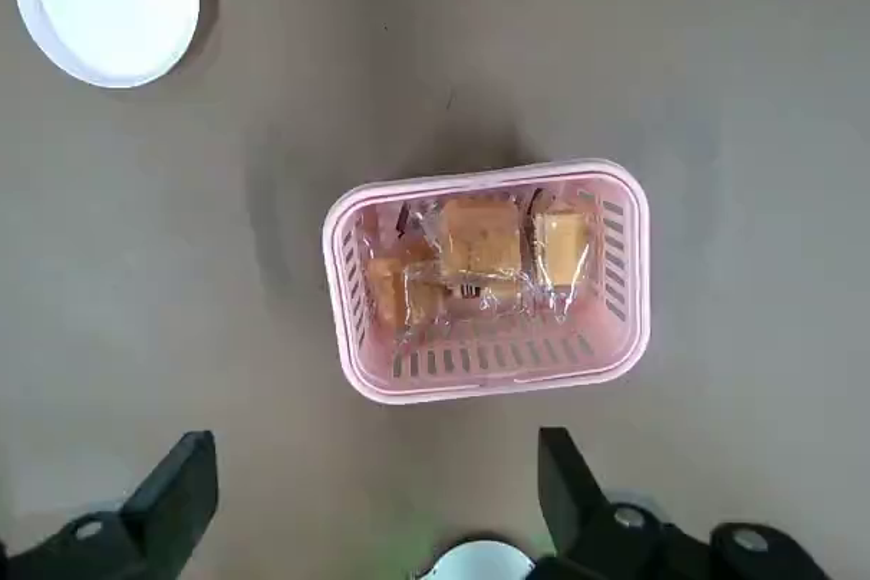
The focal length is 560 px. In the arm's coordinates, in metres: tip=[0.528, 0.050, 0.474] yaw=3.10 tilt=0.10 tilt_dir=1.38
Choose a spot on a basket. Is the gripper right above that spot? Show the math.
Basket: at (381, 363)
Where the gripper would land: (412, 195)
Offset right in the picture: about -0.030 m
Offset up in the picture: about -0.148 m
Picture right, in the arm's axes = (cos(yaw), sin(yaw)) = (cos(3.10), sin(3.10)) = (-0.999, 0.042)
Picture up, in the arm's axes = (-sin(yaw), cos(yaw)) = (-0.042, -0.999)
Move = offset right * picture right + offset up * picture up = -0.030 * (-0.999, 0.042) + (-0.148) * (-0.042, -0.999) = (0.036, 0.147) m
Goal = tip + move = (0.528, 0.050) + (0.036, 0.147) = (0.564, 0.197) m
Length of the move = sqrt(0.036^2 + 0.147^2) = 0.151 m
Lined up (within 0.02 m)? 0.151 >= 0.02, so no
